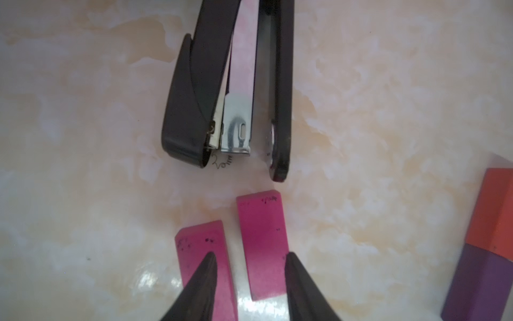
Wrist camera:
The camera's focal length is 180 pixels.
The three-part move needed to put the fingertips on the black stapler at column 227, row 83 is 13 mm to the left, 78 mm up and 48 mm forward.
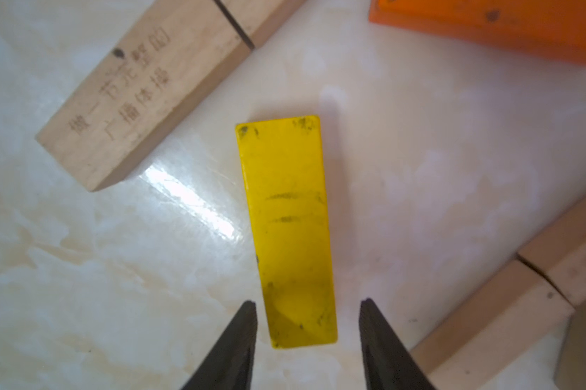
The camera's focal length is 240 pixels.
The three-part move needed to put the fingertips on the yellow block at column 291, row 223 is 5 mm to the left, 36 mm up and 8 mm forward.
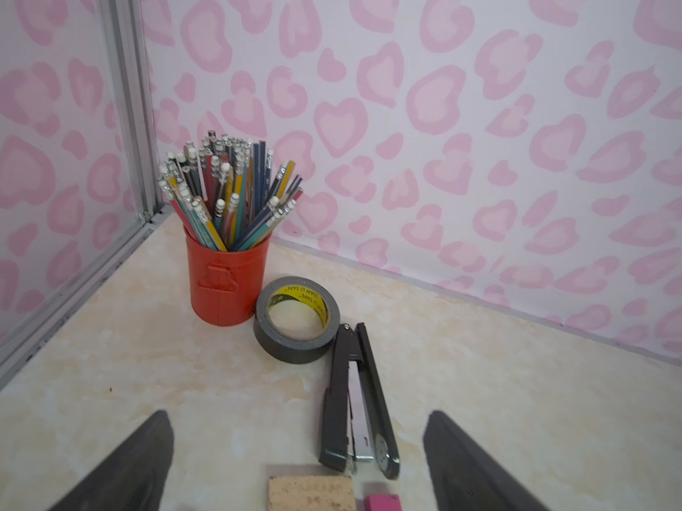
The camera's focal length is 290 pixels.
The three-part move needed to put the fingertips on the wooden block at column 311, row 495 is 11 mm to the right, 193 mm down and 75 mm forward.
